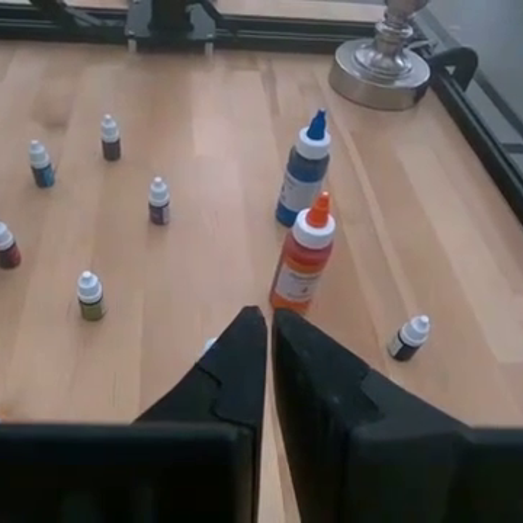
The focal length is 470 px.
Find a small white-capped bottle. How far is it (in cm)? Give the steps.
Location: (159, 198)
Opposite edges: (159, 177), (159, 224)
Span in pixels = 224 − 177 = 47 px
Actual span ≈ 4.4 cm
Depth = focal length × actual span ÷ span in pixels = 470 × 4.4 ÷ 47 = 44.0 cm
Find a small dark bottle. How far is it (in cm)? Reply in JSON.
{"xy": [108, 125], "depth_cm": 47.9}
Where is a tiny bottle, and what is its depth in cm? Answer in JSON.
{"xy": [411, 336], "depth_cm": 34.8}
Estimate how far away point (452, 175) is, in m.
0.529
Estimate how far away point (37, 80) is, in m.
0.591
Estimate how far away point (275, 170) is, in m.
0.511
